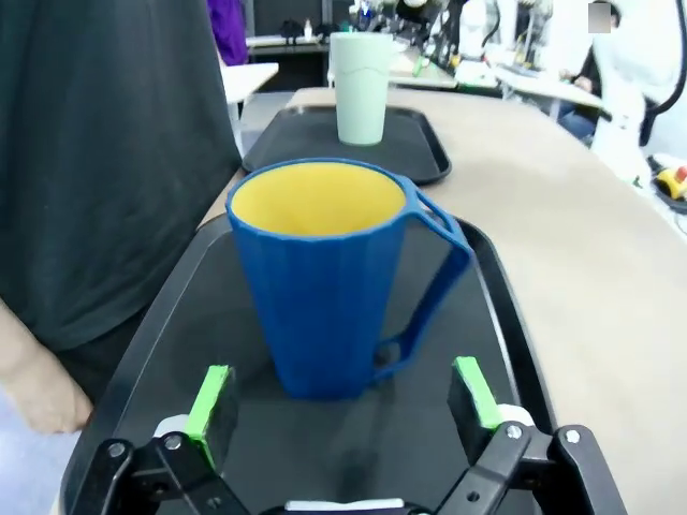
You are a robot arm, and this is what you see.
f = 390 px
### Need the closer of the surface at x=631, y=413 and the mug @ x=327, y=281 to the camera.
The mug @ x=327, y=281

### Next: the surface at x=108, y=143 or the surface at x=619, y=83, which is closer to the camera?
The surface at x=108, y=143

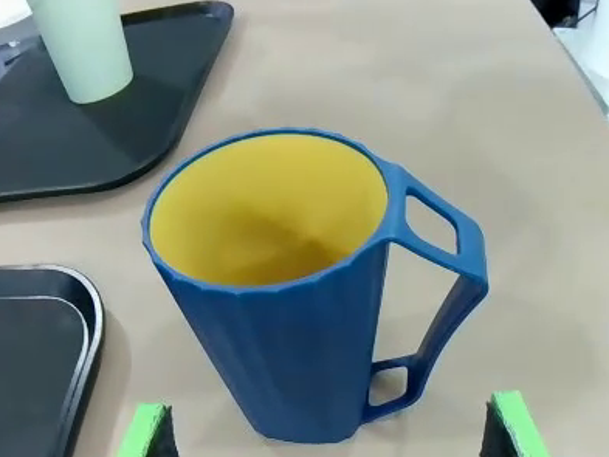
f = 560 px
### Need the closer of the mug @ x=276, y=296 and the surface at x=104, y=110 to the camera.
The mug @ x=276, y=296

### Next: the surface at x=391, y=369 or the surface at x=196, y=17, which is closer to the camera?
The surface at x=391, y=369

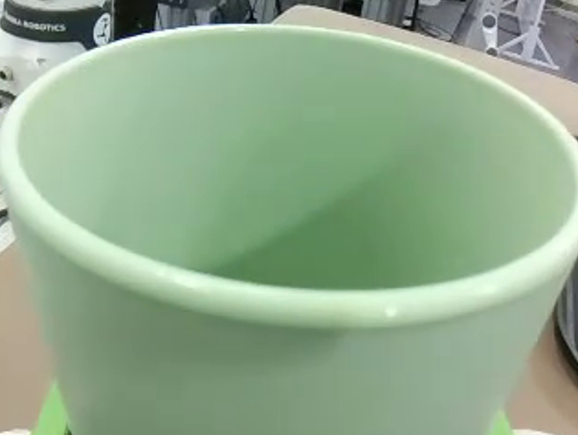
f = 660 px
### Need the closer of the surface at x=564, y=393 and the surface at x=255, y=219 to the camera.
The surface at x=255, y=219

### Next: the surface at x=417, y=186 or the surface at x=305, y=393, which is closer to the camera?
The surface at x=305, y=393

